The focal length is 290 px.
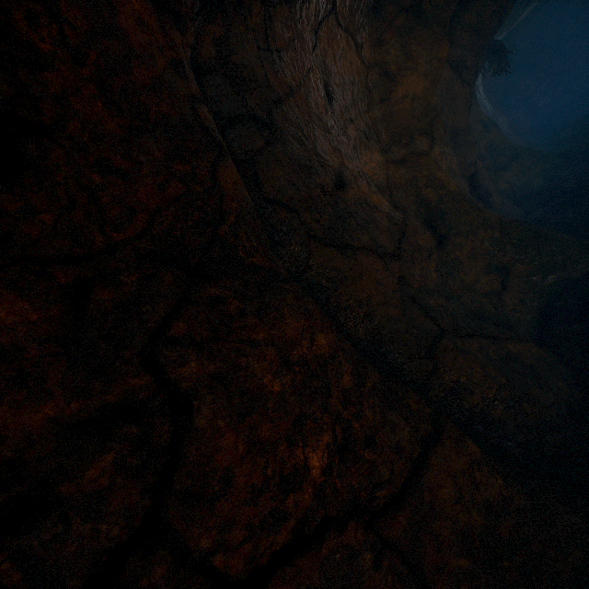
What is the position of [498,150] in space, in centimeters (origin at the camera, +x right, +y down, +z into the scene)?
(646, -456, 933)

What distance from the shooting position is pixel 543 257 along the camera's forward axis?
4551 mm

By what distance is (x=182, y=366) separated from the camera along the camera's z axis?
1.57 metres

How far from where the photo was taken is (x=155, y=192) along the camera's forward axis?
1760mm

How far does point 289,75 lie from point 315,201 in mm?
1187

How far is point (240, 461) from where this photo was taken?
56.8 inches

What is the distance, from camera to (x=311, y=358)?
2123 millimetres

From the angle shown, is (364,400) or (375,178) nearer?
(364,400)

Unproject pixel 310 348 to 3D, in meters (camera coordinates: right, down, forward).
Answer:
(0.12, 0.40, 2.17)

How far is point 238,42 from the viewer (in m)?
2.38

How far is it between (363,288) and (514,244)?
3.32m

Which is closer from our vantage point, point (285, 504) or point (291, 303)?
point (285, 504)

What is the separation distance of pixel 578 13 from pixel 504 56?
12.5 meters

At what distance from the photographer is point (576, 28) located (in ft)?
49.3

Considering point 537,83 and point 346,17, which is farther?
point 537,83

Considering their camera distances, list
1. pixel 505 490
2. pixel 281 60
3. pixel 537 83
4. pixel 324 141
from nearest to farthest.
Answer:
pixel 505 490, pixel 281 60, pixel 324 141, pixel 537 83

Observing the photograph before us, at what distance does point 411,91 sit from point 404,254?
3.15m

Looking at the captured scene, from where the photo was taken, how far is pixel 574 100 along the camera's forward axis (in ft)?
53.6

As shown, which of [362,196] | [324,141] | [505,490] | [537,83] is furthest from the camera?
[537,83]

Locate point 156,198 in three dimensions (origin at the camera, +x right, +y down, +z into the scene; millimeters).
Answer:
(-826, -577, 1768)

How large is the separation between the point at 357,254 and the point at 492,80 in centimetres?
1809

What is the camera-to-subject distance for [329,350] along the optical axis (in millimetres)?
2328

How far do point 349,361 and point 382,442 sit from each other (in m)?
0.62
